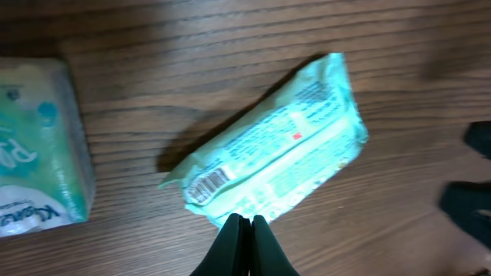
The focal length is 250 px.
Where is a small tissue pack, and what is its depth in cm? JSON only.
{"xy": [38, 146], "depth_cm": 9.9}
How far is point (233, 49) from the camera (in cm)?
13.5
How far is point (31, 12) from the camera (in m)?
0.101
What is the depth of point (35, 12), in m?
0.102
